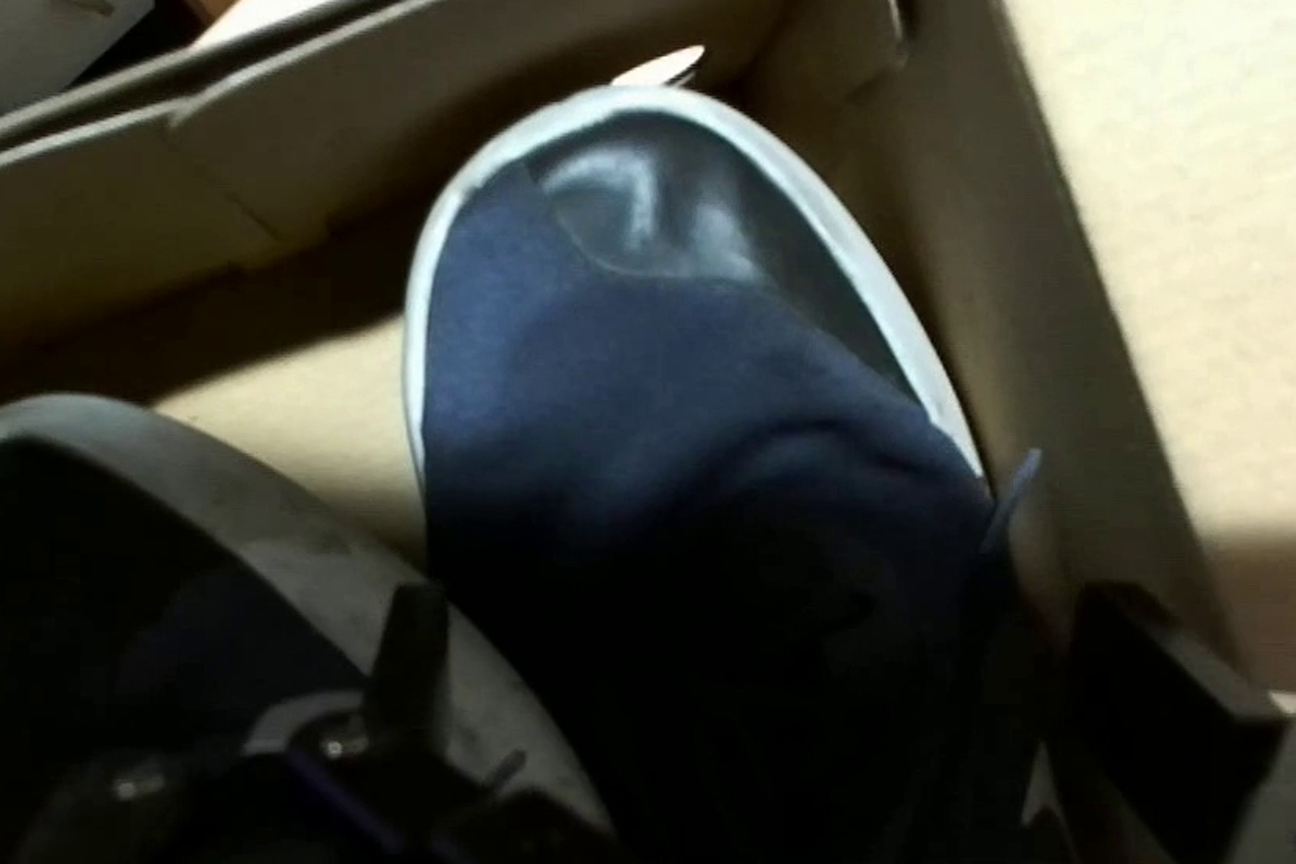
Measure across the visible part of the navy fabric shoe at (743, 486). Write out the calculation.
Actual size ≈ 10.2 cm
Opposite edges: (428, 539), (973, 448)
Apparent size = √((973 − 428)² + (539 − 448)²) = 553 px
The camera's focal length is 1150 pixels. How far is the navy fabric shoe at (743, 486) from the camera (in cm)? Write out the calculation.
Depth = focal length × actual size / apparent size = 1150 × 10.2 / 553 = 21.2 cm
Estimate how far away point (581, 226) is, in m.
0.190
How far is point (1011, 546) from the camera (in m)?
0.199
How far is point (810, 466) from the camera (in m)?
0.198
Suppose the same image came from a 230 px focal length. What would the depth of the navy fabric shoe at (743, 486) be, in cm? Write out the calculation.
Depth = focal length × actual size / apparent size = 230 × 10.2 / 553 = 4.2 cm
